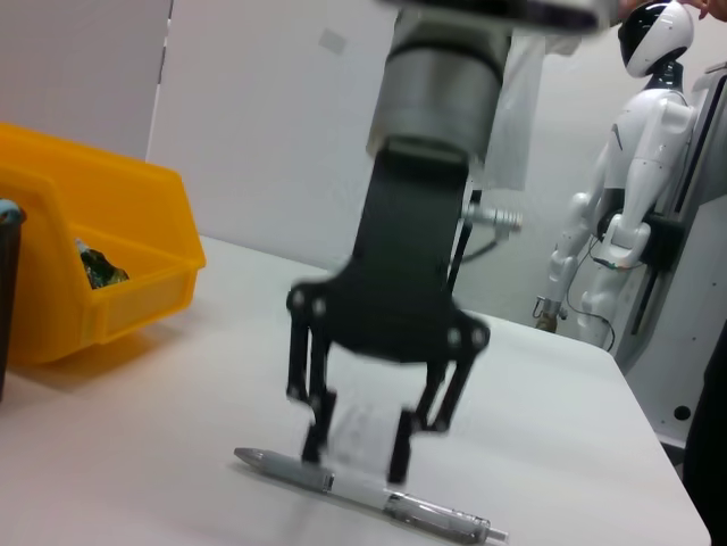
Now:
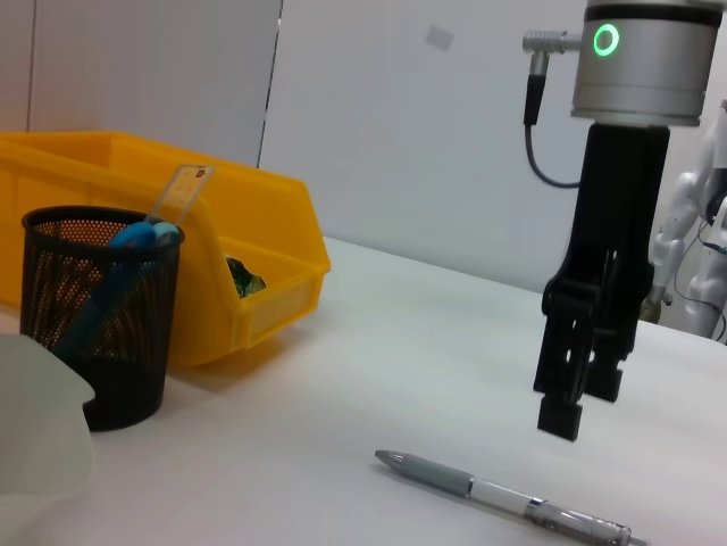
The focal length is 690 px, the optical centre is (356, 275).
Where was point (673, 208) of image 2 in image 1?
[567, 227]
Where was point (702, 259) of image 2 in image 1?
[593, 275]
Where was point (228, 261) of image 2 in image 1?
[88, 252]
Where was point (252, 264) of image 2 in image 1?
[116, 257]
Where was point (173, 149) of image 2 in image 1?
[36, 135]
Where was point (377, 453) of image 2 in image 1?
[236, 450]
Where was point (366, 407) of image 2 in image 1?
[233, 406]
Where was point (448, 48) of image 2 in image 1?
[341, 53]
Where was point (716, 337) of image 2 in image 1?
[606, 347]
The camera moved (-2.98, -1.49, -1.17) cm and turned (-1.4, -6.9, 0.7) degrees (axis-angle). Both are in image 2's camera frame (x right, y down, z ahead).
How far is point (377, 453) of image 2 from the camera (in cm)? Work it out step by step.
Match in image 1: (236, 450)
Lens distortion: small
Corrected for the turn = (236, 450) rotated by (1.4, 6.9, -0.7) degrees = (323, 431)
Shift in x = 323 − 377 = -54 px
Pixels from centre = 323 − 356 = -33 px
Depth = (focal length × move right − pixels from centre × move ahead) / shift = (690 × (-2.98) − (-33) × (-1.17)) / (-54) = (-2056.2 − 38.61) / (-54) = -2094.81 / (-54) = 38.8 cm
